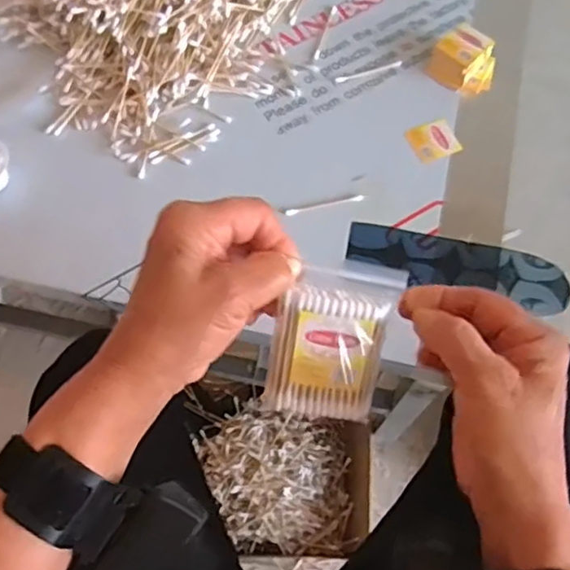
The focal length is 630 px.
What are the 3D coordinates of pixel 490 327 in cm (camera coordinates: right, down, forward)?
(10.7, 2.3, 33.2)

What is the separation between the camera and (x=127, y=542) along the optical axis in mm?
293

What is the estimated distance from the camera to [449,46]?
620 mm

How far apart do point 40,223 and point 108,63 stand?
175mm

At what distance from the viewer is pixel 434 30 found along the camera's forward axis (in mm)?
663

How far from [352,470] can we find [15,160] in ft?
1.93

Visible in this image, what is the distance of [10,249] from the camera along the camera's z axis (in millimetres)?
596

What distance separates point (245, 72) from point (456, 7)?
0.770ft

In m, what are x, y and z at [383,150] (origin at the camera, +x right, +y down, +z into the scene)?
(0.093, -0.127, 0.606)

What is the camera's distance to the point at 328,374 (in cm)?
34.3

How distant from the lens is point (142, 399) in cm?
29.4

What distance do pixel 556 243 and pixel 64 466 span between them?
3.298ft

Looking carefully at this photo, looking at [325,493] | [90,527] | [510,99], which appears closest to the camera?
[90,527]

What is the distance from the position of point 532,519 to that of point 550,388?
6.2 cm

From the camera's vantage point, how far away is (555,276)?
1.817 feet

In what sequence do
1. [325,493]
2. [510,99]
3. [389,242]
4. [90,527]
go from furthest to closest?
[325,493]
[510,99]
[389,242]
[90,527]

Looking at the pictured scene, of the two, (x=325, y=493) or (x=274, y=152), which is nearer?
(x=274, y=152)

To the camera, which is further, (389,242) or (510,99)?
(510,99)

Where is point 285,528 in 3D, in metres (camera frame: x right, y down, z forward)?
(0.001, 0.331, 0.845)

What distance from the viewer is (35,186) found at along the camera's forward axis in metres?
0.60

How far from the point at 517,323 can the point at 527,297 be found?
9.42 inches

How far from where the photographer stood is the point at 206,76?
2.047 ft

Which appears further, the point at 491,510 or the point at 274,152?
the point at 274,152
